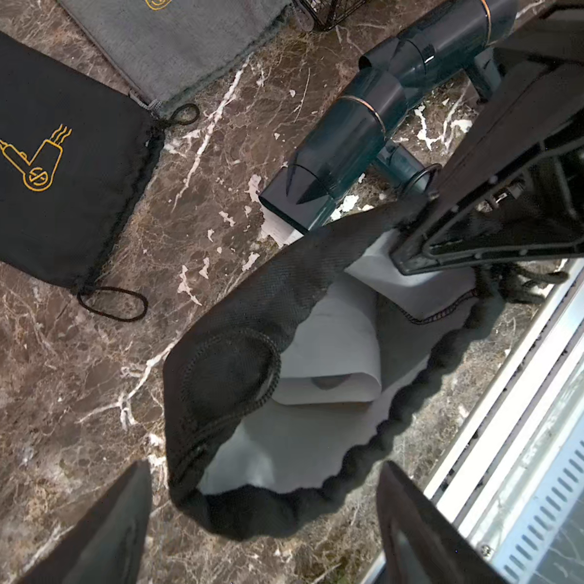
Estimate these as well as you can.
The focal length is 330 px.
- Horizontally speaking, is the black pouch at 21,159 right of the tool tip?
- nope
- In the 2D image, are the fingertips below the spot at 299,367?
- yep
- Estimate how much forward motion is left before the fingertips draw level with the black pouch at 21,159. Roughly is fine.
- 30 cm
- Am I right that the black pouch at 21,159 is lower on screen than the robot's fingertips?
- nope
